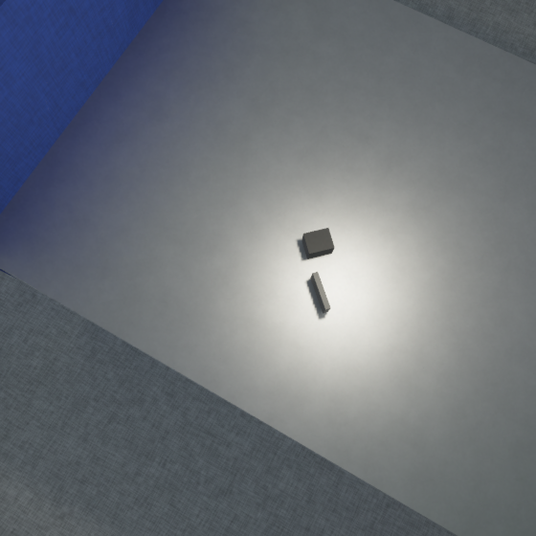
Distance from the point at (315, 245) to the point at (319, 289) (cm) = 10
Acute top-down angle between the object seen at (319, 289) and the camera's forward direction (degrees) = 21
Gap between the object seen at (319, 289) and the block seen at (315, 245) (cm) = 4
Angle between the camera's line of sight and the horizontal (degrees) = 75
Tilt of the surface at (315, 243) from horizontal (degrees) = 0
